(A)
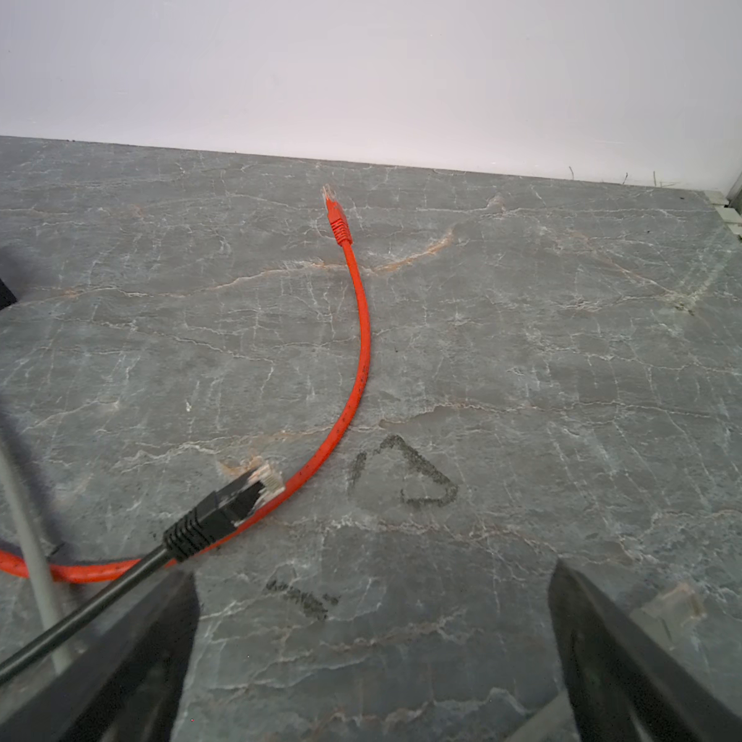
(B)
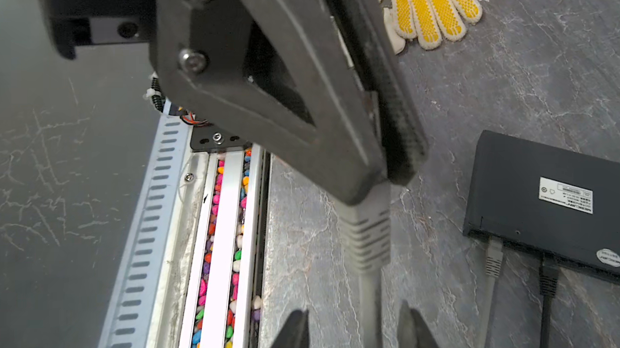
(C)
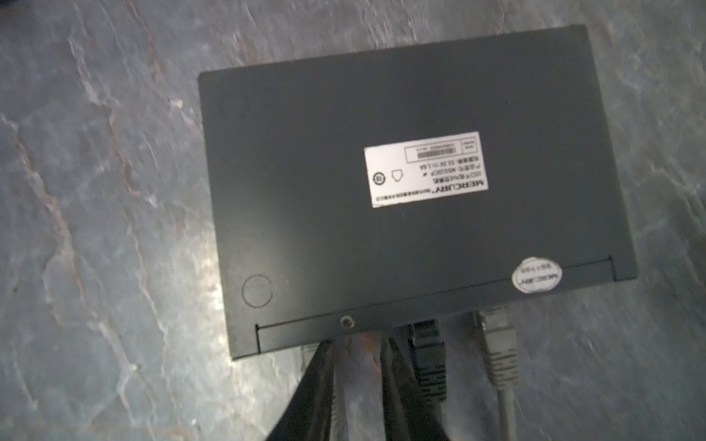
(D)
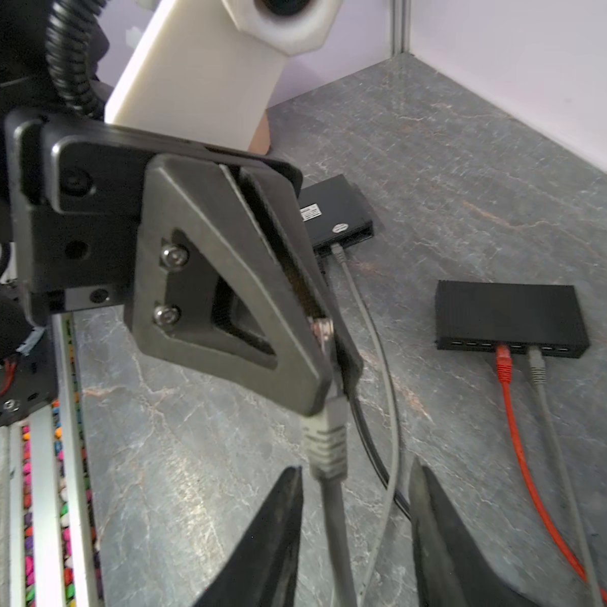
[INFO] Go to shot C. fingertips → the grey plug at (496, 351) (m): 0.060
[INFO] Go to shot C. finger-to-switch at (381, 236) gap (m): 0.043
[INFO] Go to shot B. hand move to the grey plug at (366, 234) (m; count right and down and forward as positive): 0.005, -0.028, 0.004
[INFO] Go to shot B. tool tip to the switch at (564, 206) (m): 0.292
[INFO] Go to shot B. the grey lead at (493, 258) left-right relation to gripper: right
